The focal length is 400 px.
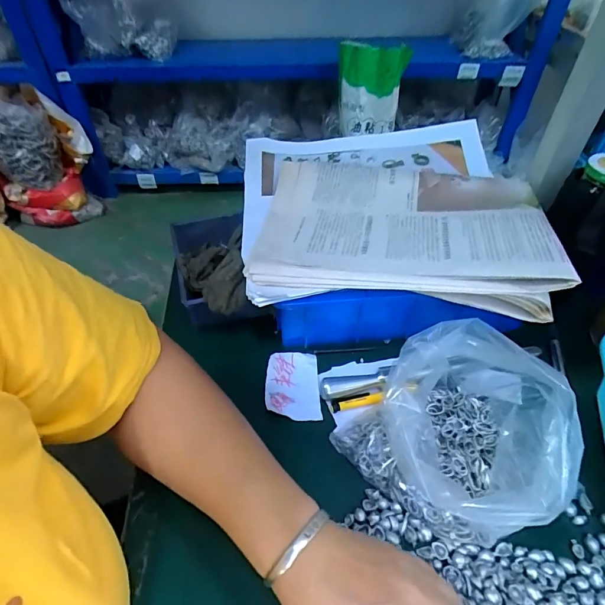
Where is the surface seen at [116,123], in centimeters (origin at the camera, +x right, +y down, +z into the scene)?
(-111.8, -107.9, 240.3)

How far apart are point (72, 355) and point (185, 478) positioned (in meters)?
0.12

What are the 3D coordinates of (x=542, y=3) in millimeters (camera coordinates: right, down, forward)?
(752, -937, 1250)

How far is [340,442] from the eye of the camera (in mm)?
355

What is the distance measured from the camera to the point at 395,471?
0.33 m

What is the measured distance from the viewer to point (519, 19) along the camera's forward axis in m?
1.30

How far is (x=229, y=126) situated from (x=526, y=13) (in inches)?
50.91

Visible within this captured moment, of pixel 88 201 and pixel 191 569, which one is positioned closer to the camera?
pixel 191 569

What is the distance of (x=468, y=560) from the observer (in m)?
0.30

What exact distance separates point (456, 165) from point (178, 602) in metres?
0.49

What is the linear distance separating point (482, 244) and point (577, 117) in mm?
159

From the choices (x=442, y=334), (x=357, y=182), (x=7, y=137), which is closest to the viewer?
(x=442, y=334)

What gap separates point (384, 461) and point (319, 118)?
183.3 cm

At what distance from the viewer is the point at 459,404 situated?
35.3cm

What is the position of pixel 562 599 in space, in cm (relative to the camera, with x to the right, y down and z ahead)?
(18.0, 20.5, 27.6)

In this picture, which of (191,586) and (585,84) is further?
(585,84)

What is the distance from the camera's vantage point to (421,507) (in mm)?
317

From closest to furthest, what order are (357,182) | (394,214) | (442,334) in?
(442,334), (394,214), (357,182)

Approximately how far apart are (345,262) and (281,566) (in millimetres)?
239

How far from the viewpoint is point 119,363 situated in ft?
0.81

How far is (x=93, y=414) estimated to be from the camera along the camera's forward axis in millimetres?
238

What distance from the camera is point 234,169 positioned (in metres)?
1.96

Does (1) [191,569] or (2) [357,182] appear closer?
(1) [191,569]
